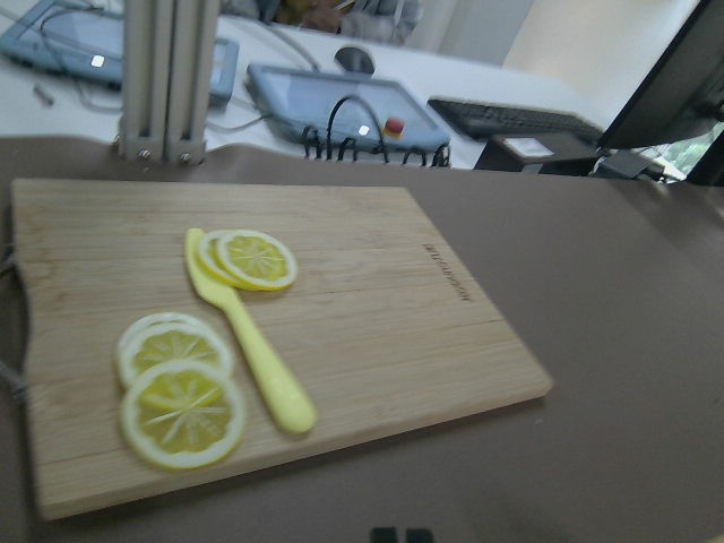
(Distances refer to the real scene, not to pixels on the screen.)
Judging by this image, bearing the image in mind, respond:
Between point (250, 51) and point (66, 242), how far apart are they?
849 mm

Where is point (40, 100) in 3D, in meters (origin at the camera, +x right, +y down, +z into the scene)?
(-0.412, -0.222, 0.669)

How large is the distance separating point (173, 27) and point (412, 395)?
31.8 cm

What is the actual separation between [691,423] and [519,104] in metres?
1.075

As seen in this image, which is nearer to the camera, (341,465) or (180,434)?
(180,434)

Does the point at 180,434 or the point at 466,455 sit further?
the point at 466,455

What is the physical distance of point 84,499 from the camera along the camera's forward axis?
0.236 meters

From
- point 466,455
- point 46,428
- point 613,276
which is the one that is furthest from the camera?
point 613,276

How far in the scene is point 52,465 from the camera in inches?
9.49

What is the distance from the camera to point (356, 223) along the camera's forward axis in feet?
1.586

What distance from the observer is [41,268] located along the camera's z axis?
330 mm

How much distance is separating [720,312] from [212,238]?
1.884 feet

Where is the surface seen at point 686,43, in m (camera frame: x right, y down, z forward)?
(0.441, -0.314, 0.710)

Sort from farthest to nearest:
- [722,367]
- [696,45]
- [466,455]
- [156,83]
[696,45] > [722,367] > [156,83] > [466,455]

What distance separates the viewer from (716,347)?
547mm

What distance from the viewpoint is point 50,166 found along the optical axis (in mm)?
424

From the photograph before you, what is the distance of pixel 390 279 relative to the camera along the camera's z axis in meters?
0.436

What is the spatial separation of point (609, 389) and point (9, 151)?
53.3cm

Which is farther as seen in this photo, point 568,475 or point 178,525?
point 568,475

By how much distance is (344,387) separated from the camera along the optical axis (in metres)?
0.335

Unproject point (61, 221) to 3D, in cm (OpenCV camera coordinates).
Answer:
(-21.0, -3.7, 36.7)

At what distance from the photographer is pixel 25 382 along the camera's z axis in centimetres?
26.8

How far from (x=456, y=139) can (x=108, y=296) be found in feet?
2.622
